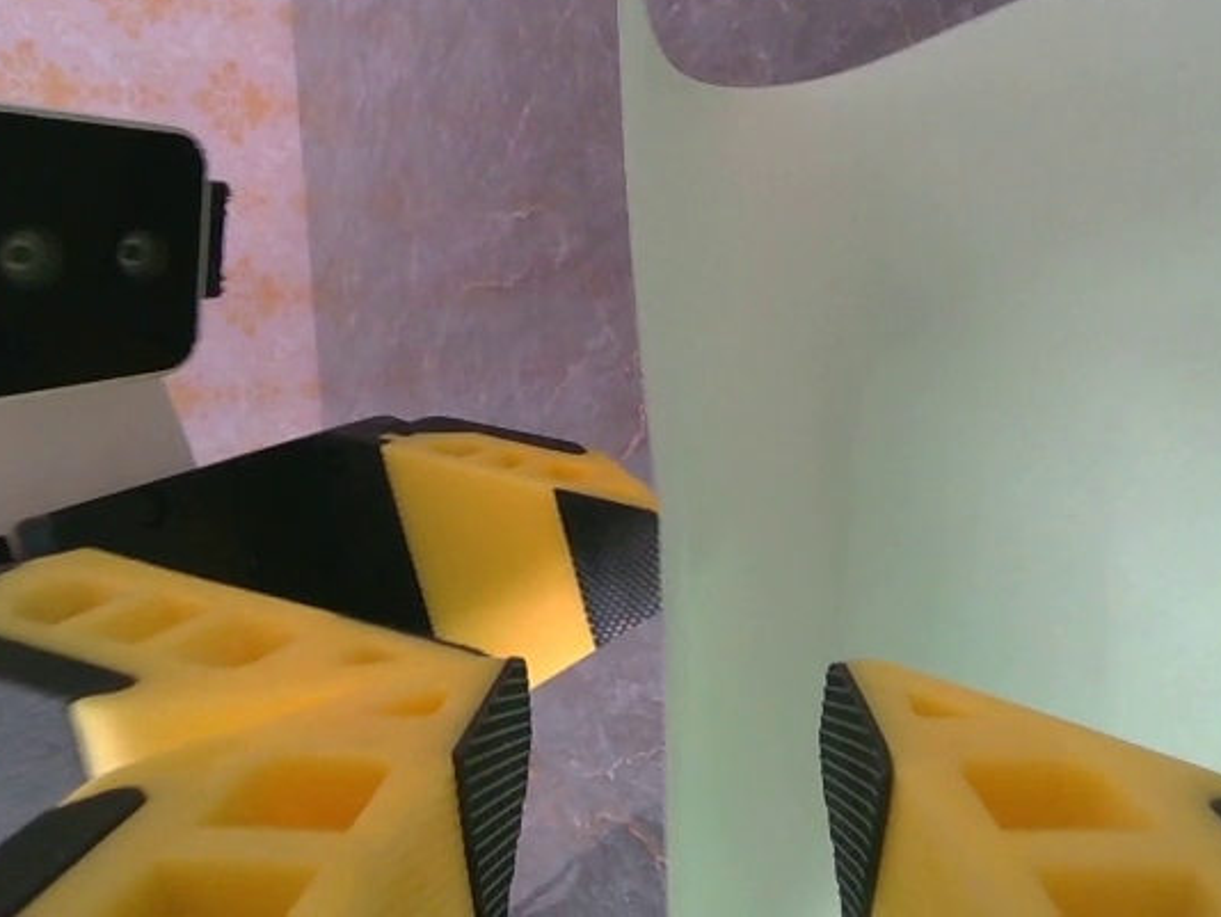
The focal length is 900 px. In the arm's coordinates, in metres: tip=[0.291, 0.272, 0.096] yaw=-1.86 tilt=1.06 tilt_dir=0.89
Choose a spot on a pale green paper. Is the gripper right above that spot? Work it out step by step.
Pale green paper: pixel (998, 389)
Going straight down, the gripper lands at: (1122, 564)
Offset right in the image ≈ -0.024 m
Offset up in the image ≈ 0.023 m
Image right, in the arm's axes = (cos(yaw), sin(yaw)) = (cos(-1.86), sin(-1.86)) = (-0.285, -0.958)
Image up, in the arm's axes = (-sin(yaw), cos(yaw)) = (0.958, -0.285)
Move = offset right * image right + offset up * image up = -0.024 * (-0.285, -0.958) + 0.023 * (0.958, -0.285) = (0.029, 0.016) m
New position = tip + move = (0.291, 0.272) + (0.029, 0.016) = (0.320, 0.288) m
Distance to move = sqrt(0.029^2 + 0.016^2) = 0.033 m
Lined up (within 0.02 m)? 0.033 >= 0.02, so no
